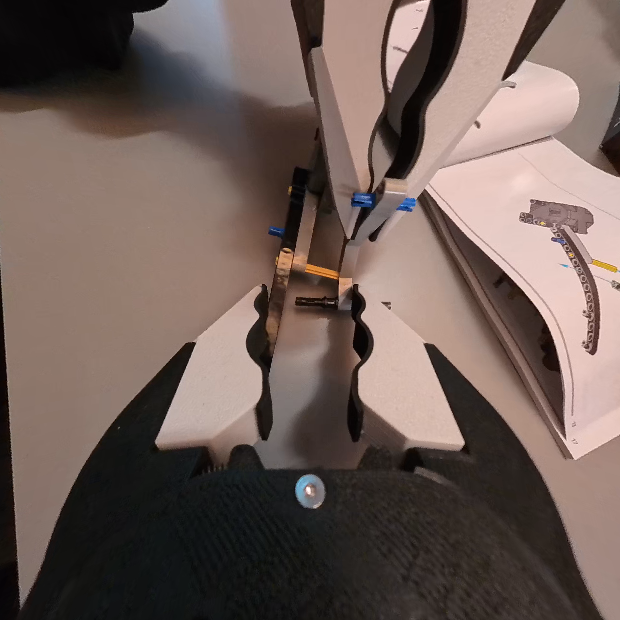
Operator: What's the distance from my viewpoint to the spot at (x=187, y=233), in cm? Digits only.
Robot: 16.7
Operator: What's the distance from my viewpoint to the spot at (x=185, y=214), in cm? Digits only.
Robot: 17.0
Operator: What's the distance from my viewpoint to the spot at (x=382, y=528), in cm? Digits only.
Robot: 4.5
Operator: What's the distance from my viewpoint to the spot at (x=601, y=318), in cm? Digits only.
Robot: 13.6
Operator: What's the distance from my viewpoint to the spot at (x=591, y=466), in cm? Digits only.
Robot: 14.6
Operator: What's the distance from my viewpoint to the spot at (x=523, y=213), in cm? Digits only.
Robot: 16.7
